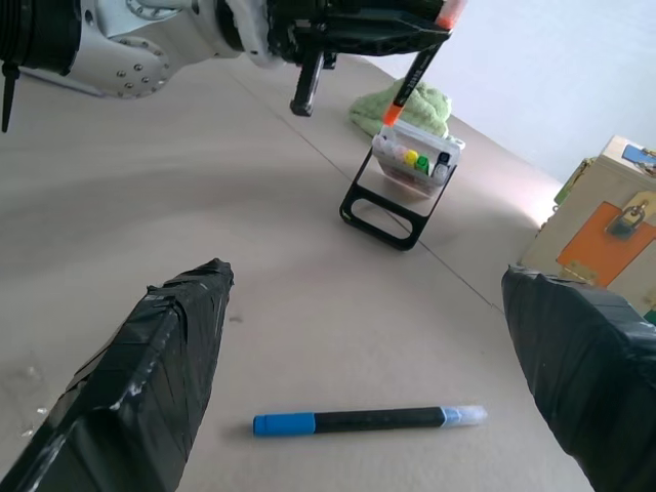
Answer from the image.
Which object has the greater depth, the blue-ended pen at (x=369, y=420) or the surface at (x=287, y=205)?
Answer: I'd go with the surface at (x=287, y=205).
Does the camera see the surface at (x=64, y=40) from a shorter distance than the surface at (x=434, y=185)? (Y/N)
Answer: Y
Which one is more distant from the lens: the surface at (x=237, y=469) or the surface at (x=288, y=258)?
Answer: The surface at (x=288, y=258) is more distant.
